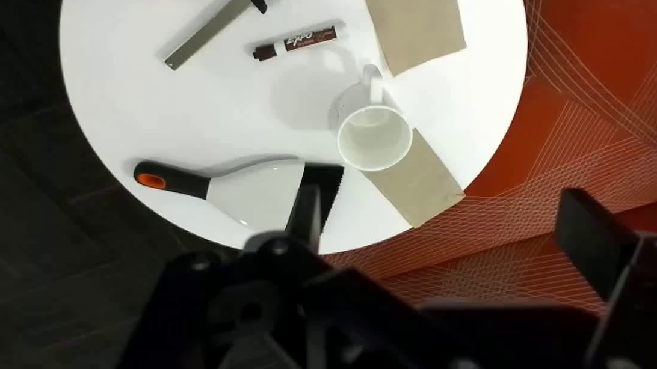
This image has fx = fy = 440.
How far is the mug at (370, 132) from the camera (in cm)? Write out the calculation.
Real size ≈ 12.0 cm
Edge pixels: (346, 89), (390, 166)
Size in the image = sqrt((390 - 346)^2 + (166 - 89)^2) = 89 px
Distance from the camera = focal length * real size / size in the image = 440 * 12.0 / 89 = 59.3 cm
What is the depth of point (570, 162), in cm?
107.9
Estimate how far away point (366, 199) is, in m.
0.728
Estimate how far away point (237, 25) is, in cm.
53.2
